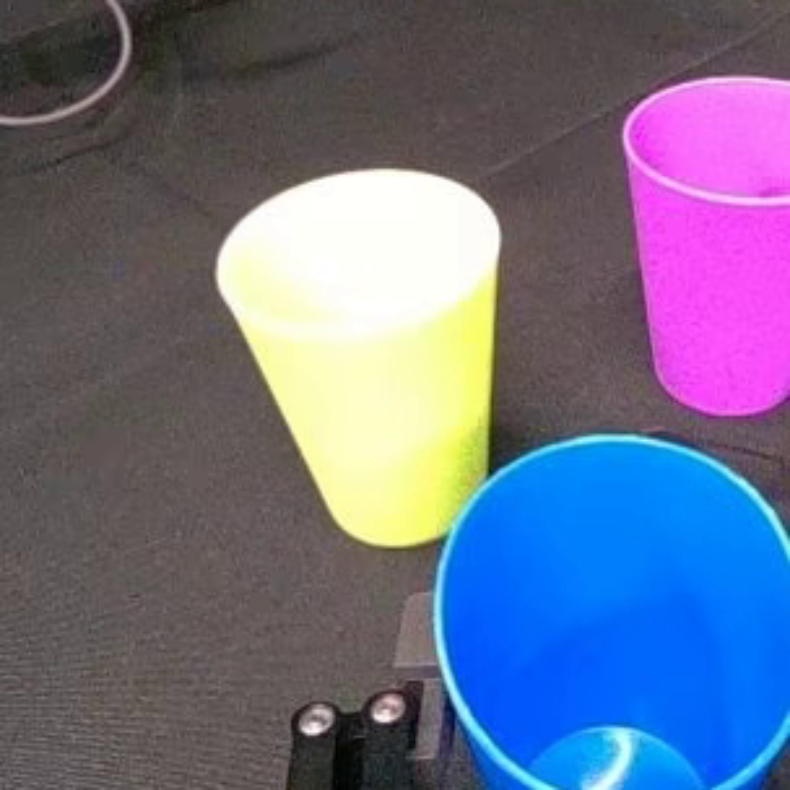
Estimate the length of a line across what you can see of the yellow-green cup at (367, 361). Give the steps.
True size ~ 5.8 cm
Edges: (276, 407), (497, 298)
Size in pixels = sqrt((497 - 276)**2 + (407 - 298)**2) = 246 px
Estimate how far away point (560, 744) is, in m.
0.20
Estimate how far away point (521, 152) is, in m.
0.42
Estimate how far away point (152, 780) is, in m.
0.22
